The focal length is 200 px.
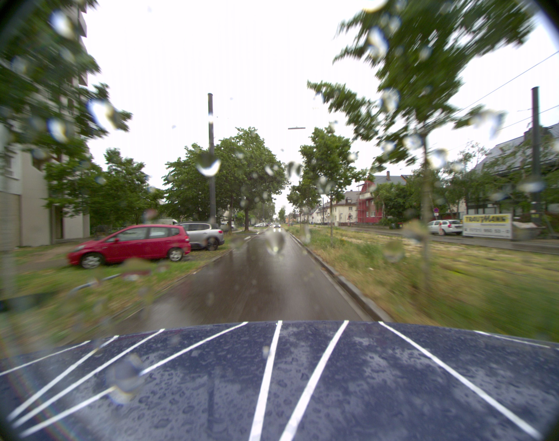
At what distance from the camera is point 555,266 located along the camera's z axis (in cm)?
670

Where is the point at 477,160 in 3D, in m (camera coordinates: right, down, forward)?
(22.22, -6.97, 22.11)

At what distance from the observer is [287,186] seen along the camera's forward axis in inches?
1169

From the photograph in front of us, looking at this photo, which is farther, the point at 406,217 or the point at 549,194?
the point at 406,217

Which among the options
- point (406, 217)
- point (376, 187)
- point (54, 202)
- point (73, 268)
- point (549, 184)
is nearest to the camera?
point (73, 268)

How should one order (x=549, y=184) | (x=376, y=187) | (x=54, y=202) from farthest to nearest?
(x=376, y=187), (x=549, y=184), (x=54, y=202)

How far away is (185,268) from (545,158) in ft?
88.5

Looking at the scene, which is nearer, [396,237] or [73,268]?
[73,268]

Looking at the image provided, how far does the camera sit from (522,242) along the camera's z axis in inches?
532

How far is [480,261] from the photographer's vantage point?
7.71 metres

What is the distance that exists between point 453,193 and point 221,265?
2587cm

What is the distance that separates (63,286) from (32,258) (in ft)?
27.7

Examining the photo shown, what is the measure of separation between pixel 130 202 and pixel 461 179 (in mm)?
31519

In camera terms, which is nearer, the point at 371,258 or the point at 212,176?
the point at 371,258

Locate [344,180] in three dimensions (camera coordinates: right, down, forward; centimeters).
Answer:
(288, -190, 879)

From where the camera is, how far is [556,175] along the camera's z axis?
14.4 meters

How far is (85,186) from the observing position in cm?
1283

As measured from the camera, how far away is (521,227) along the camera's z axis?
46.7ft

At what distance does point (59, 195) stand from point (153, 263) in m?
9.50

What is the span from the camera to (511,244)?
42.0ft

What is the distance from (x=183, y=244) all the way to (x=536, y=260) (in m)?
14.0

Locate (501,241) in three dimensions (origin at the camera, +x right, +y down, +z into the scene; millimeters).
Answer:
(15936, 1391, 14147)

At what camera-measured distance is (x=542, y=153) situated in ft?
50.6
